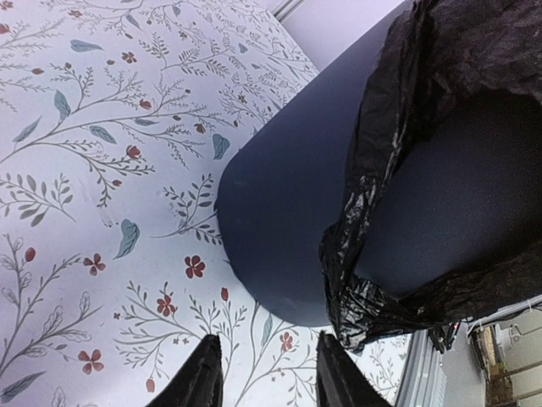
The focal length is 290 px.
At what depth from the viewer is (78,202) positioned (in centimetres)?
14.9

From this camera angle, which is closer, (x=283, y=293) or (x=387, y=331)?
(x=387, y=331)

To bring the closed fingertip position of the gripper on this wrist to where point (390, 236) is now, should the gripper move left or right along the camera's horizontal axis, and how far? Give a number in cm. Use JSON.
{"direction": "right", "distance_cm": 4.8}

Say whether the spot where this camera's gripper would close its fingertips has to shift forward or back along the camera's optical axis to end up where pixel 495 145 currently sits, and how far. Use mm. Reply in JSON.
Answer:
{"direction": "back", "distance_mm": 21}

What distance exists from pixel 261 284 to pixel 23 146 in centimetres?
18.4

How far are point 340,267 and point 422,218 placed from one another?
3.6cm

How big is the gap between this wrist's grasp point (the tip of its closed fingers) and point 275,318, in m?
0.130

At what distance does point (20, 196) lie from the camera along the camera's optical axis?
0.402 ft

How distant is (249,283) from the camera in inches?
8.01

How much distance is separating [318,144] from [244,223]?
78mm

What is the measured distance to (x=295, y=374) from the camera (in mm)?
201

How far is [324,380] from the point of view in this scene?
0.266ft

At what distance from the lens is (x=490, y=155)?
0.074 meters

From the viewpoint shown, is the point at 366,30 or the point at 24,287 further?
the point at 366,30

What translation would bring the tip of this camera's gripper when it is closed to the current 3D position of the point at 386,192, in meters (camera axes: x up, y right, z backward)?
(0.054, 0.044, -0.009)

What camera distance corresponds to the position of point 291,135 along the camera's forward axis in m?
0.160

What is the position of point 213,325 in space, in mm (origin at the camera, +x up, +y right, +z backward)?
(-83, -36, -177)

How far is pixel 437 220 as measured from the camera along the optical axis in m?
0.093

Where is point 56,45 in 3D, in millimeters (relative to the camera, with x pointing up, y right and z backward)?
(130, -179, -173)

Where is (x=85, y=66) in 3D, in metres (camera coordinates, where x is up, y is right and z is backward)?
(0.110, -0.152, -0.188)

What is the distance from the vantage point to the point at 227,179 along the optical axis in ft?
0.717

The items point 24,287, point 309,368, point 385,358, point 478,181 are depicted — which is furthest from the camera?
point 385,358

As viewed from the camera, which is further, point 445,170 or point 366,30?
point 366,30

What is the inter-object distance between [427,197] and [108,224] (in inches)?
6.64

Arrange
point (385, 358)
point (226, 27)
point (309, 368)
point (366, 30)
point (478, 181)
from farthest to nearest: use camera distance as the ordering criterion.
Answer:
point (366, 30)
point (226, 27)
point (385, 358)
point (309, 368)
point (478, 181)

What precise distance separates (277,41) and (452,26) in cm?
53.5

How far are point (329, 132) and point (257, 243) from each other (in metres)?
0.087
